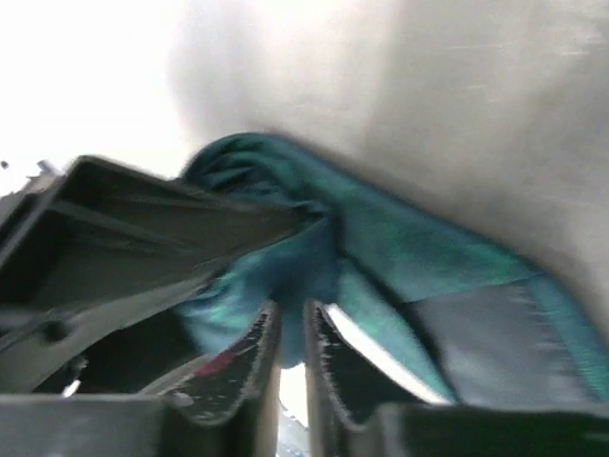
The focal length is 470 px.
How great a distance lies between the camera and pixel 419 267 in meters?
0.142

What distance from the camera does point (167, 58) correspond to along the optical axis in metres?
0.205

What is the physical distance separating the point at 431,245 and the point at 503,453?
0.340 ft

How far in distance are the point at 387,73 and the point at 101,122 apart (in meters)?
0.271

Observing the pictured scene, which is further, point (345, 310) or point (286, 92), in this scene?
point (345, 310)

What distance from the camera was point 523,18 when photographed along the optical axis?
0.088 metres

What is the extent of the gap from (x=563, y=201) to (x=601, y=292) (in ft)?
0.076

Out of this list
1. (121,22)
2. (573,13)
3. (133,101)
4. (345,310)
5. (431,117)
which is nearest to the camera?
(573,13)

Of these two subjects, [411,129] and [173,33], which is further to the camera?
[173,33]

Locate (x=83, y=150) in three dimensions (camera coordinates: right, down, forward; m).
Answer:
(-0.199, -0.070, 0.425)

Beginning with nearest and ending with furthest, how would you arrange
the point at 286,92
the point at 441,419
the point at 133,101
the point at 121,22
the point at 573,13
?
1. the point at 441,419
2. the point at 573,13
3. the point at 286,92
4. the point at 121,22
5. the point at 133,101

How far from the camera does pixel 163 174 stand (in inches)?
11.31

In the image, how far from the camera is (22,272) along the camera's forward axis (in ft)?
0.449

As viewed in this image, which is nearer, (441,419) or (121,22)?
(441,419)

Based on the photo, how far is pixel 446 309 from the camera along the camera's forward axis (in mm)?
142

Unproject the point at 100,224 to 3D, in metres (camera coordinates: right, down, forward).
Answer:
(-0.065, -0.001, 0.149)

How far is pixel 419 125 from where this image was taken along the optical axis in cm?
11.9

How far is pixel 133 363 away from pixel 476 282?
0.402ft

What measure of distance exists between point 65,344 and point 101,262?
0.026m

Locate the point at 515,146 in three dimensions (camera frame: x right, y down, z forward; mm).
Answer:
(46, -18, 102)

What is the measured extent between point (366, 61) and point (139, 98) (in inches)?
6.69

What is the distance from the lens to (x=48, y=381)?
0.523ft

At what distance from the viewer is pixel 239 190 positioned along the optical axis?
17.6 cm
